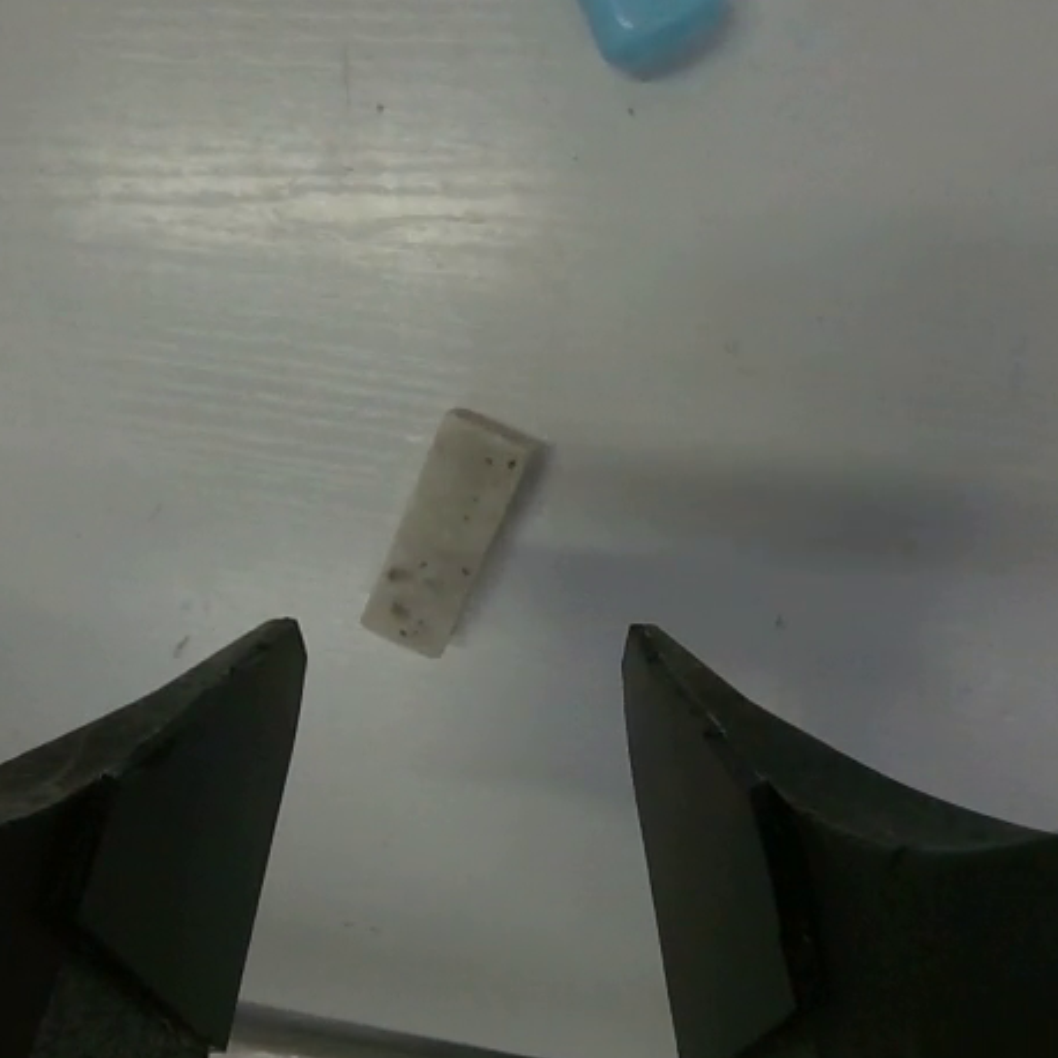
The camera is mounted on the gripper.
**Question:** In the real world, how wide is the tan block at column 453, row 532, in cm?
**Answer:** I'd estimate 2.2 cm.

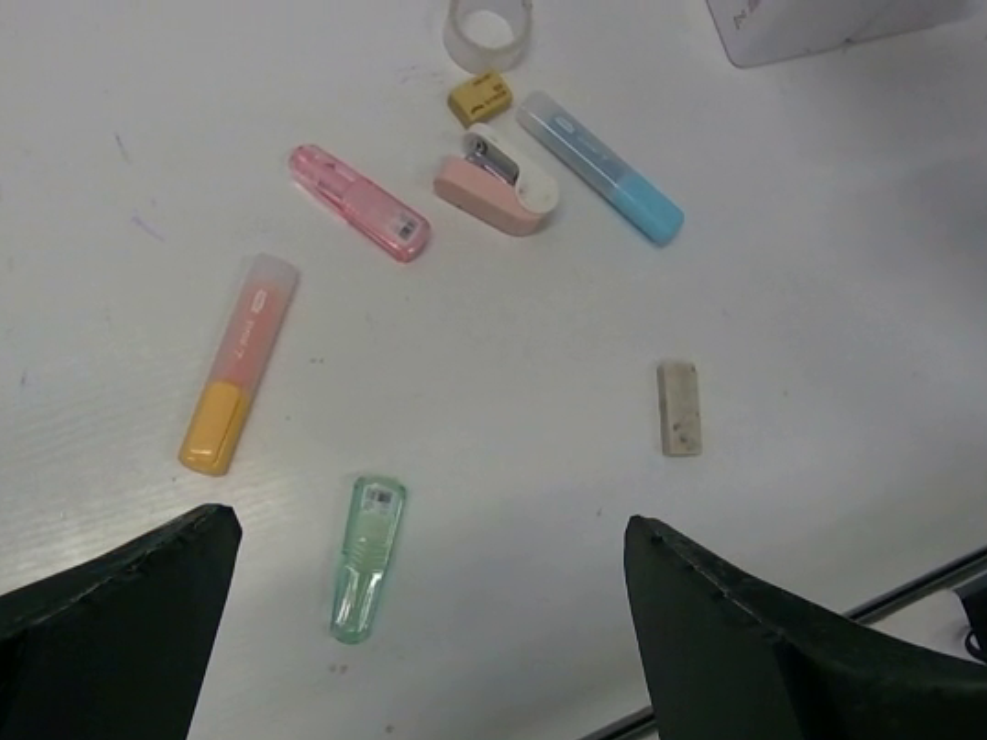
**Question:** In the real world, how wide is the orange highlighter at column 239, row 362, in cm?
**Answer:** I'd estimate 2.5 cm.

